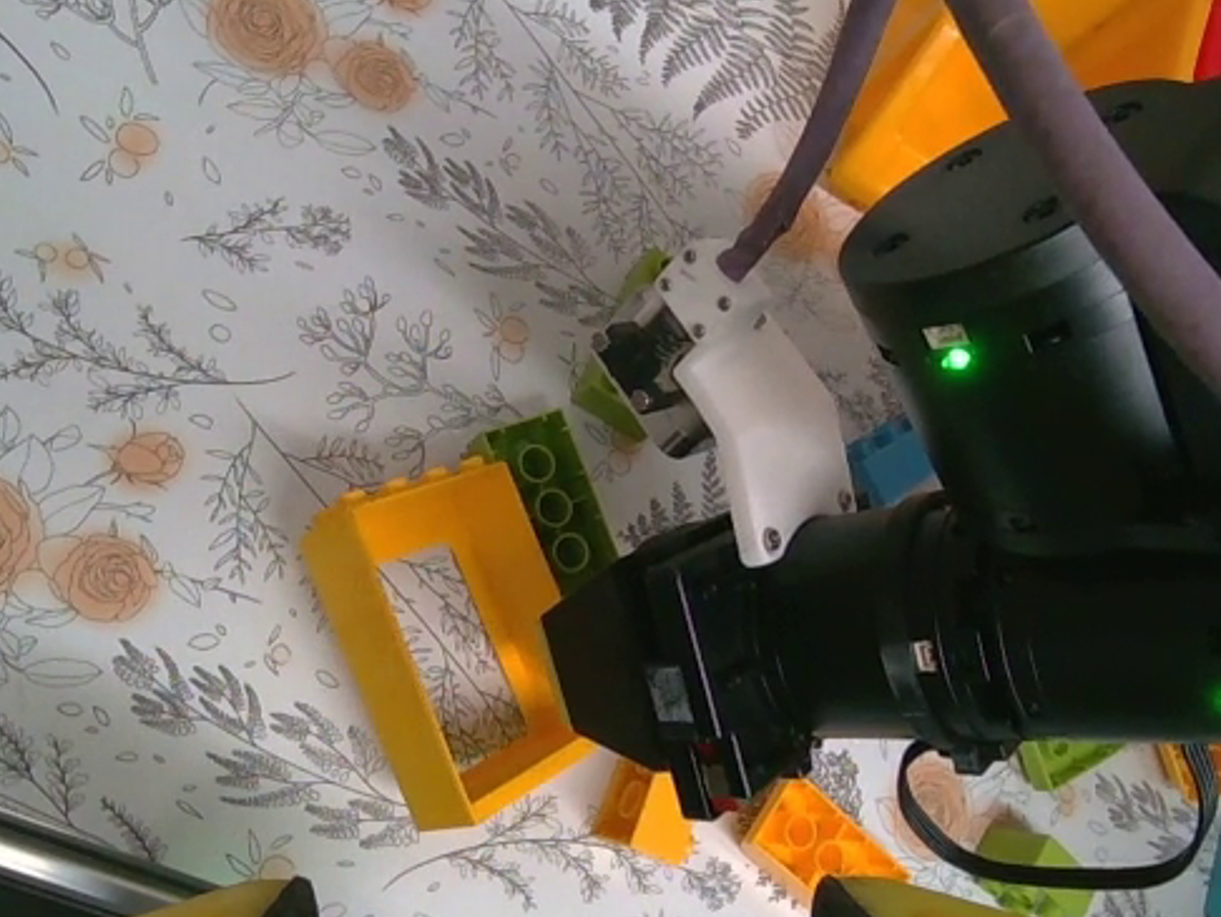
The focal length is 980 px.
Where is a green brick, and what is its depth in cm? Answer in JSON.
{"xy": [536, 448], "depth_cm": 33.0}
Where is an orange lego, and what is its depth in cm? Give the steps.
Location: (800, 840)
Edge pixels: (789, 888), (850, 821)
Apparent size = sqrt((850 - 789)^2 + (888 - 821)^2) = 91 px
Actual size: about 3.3 cm
Depth = focal length * actual size / apparent size = 980 * 3.3 / 91 = 35.5 cm
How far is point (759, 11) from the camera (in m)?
0.424
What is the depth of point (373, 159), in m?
0.348
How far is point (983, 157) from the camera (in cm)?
16.9
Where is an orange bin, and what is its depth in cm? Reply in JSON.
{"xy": [1124, 21], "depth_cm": 45.0}
